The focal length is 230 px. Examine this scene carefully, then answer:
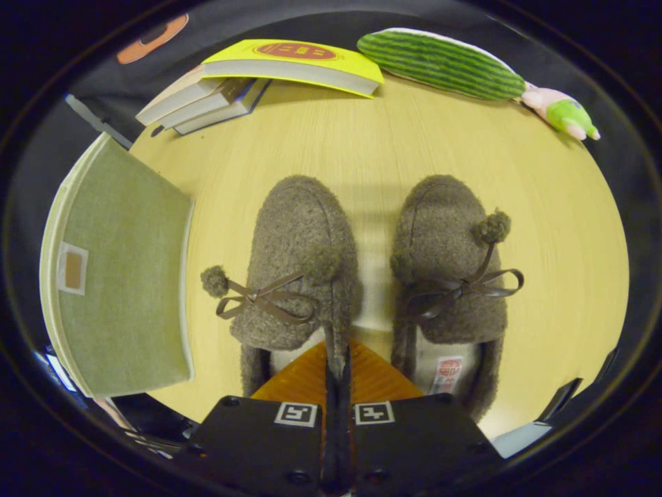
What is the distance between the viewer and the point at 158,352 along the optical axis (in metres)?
0.155

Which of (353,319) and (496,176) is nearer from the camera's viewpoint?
(353,319)

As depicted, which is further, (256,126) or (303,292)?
(256,126)

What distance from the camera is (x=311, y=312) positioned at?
0.394 feet

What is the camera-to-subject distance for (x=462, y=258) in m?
0.122

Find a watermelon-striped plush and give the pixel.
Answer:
(440, 64)

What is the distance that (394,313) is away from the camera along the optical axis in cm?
19.1

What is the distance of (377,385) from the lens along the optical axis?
86 millimetres

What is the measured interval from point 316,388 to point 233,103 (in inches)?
16.59

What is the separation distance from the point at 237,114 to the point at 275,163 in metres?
0.175

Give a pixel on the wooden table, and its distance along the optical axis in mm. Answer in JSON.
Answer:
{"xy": [329, 145], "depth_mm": 257}

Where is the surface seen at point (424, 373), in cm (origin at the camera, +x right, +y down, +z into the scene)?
(6.1, 9.3, 11.7)

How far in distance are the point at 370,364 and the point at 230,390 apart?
187 millimetres

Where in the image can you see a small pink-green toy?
(561, 114)

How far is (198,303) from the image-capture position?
0.722ft

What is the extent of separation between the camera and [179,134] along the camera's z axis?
334 millimetres

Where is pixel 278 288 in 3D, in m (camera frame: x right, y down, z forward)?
(-0.031, 0.027, 0.128)

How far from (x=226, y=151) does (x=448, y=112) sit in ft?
1.131

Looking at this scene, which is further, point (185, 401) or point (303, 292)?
point (185, 401)

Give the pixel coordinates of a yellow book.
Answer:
(301, 65)

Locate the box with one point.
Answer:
(121,276)

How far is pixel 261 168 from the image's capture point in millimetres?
260
